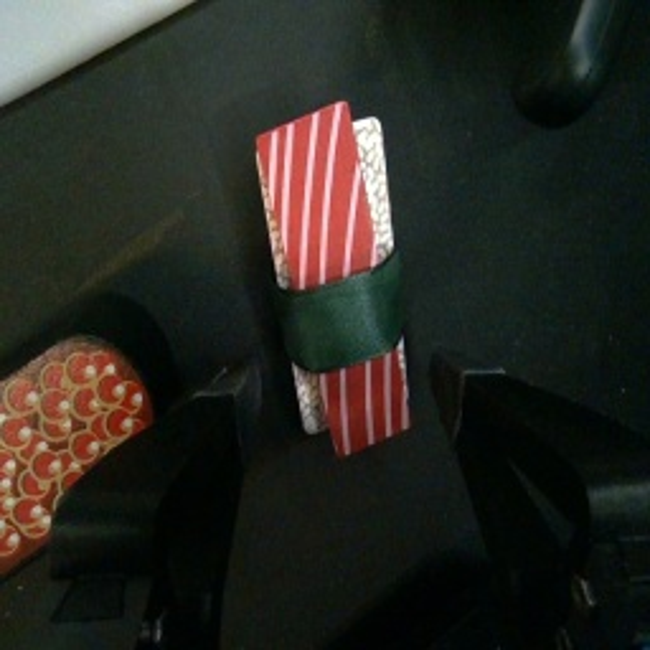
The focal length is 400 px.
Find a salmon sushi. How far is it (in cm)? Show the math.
Location: (338, 295)
Endpoints: (275, 288), (399, 271)
Span in the image = √((399 − 275)² + (288 − 271)²) = 125 px
Real span ≈ 3.6 cm
Depth = focal length × real span / span in the image = 400 × 3.6 / 125 = 11.5 cm
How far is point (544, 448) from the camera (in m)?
0.081
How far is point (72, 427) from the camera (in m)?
0.103
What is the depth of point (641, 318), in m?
0.186
